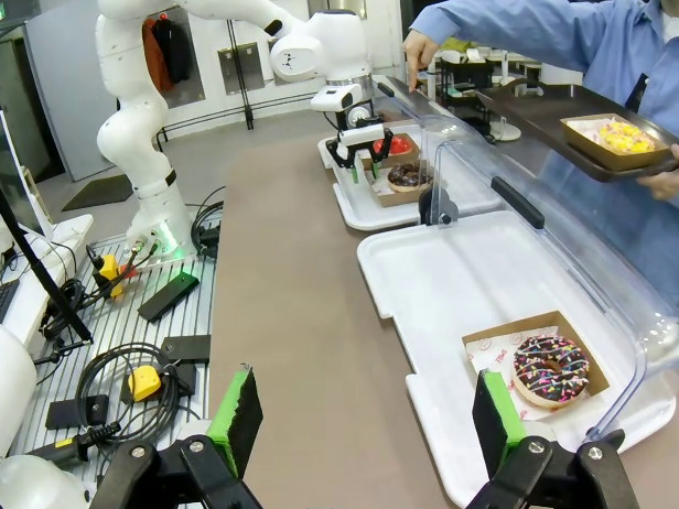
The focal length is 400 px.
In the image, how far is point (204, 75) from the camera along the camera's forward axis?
13.048 feet

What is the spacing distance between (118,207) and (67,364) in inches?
108.23

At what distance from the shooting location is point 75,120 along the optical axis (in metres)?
3.587

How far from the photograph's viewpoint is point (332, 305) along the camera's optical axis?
0.574 m

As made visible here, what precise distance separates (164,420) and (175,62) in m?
4.272

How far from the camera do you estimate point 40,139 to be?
3.797 metres

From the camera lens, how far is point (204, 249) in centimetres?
96.5

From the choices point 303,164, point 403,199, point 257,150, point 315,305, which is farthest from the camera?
point 257,150

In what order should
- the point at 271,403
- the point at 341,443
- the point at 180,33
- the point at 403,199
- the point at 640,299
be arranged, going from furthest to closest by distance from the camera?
1. the point at 180,33
2. the point at 403,199
3. the point at 271,403
4. the point at 341,443
5. the point at 640,299

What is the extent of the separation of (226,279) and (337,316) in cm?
21.7

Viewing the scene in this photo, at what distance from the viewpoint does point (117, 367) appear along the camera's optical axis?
693mm

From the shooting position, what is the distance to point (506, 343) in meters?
0.456

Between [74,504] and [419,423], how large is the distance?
392 mm

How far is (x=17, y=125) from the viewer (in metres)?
3.310

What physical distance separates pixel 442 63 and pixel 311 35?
2.773 metres

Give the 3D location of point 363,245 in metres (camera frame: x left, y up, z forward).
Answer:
(-0.037, 0.015, 0.632)

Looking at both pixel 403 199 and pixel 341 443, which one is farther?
pixel 403 199

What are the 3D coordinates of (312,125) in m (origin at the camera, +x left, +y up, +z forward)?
(0.280, 1.334, 3.965)

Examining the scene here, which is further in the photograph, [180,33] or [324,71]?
[180,33]

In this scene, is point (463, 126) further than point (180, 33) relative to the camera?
No

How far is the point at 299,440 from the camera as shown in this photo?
407 mm

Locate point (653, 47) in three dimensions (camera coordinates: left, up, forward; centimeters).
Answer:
(-48.7, 32.8, 42.1)

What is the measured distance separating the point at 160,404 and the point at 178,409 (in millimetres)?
33
